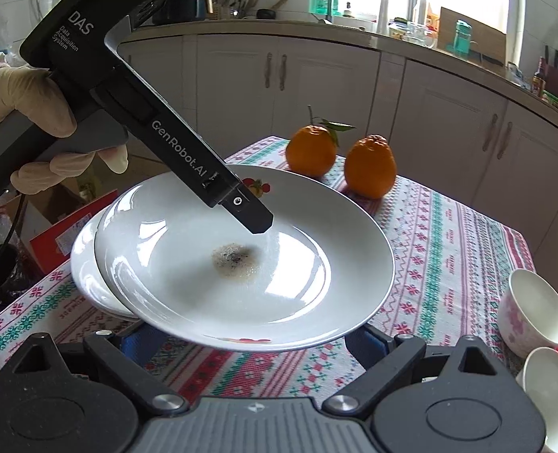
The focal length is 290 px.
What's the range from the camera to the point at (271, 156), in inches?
19.9
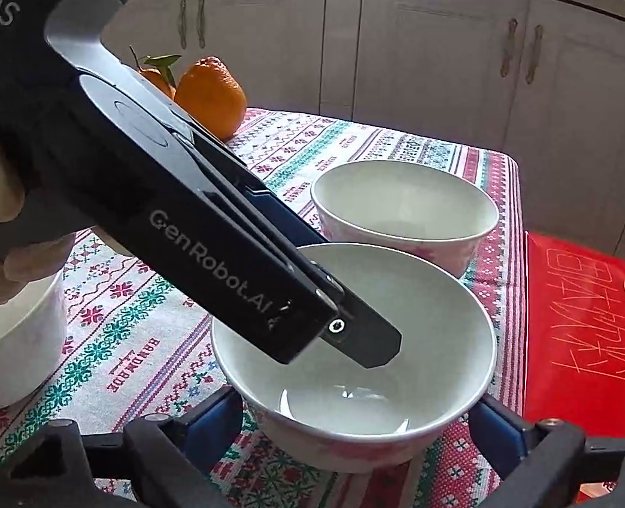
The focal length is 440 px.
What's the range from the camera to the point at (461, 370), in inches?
5.8
